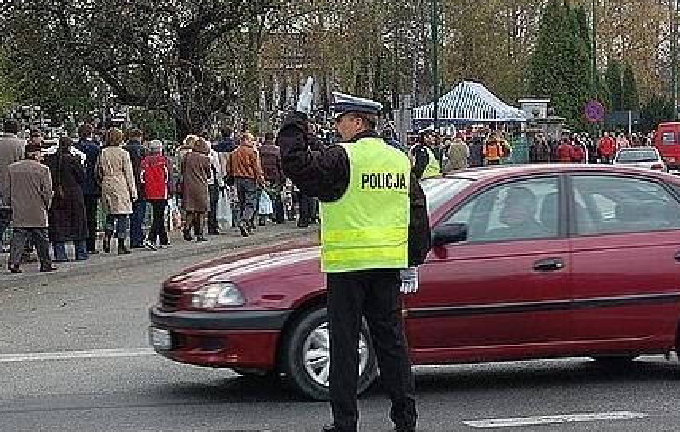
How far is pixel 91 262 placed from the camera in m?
20.8

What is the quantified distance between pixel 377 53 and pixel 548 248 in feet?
176

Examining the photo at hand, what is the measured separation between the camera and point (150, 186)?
892 inches

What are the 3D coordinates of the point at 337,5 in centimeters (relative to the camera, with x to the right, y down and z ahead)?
(-6, -488, 3628)

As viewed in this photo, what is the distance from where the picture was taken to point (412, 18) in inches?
2466

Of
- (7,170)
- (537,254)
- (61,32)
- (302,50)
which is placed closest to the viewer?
(537,254)

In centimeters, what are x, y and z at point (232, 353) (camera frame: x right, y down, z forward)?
(-62, 80, 904)

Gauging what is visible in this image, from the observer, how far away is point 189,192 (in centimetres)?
2431

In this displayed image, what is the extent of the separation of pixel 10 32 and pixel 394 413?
26098 millimetres

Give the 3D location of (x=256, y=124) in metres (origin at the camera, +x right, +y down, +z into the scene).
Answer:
(-2.26, -2.48, 42.37)

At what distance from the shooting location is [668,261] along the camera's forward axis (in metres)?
9.60

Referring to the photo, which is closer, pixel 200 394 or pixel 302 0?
pixel 200 394

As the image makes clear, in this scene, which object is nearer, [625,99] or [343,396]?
[343,396]

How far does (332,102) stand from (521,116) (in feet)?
142

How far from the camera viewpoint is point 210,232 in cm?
2660

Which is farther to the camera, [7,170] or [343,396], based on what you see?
[7,170]

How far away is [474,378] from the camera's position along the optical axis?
33.3 ft

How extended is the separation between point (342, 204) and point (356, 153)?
10.6 inches

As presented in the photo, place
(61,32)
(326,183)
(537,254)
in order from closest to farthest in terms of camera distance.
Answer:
(326,183), (537,254), (61,32)

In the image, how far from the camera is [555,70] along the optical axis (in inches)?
2733

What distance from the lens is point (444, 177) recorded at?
401 inches

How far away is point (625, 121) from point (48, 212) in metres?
49.0

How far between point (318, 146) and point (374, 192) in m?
0.41
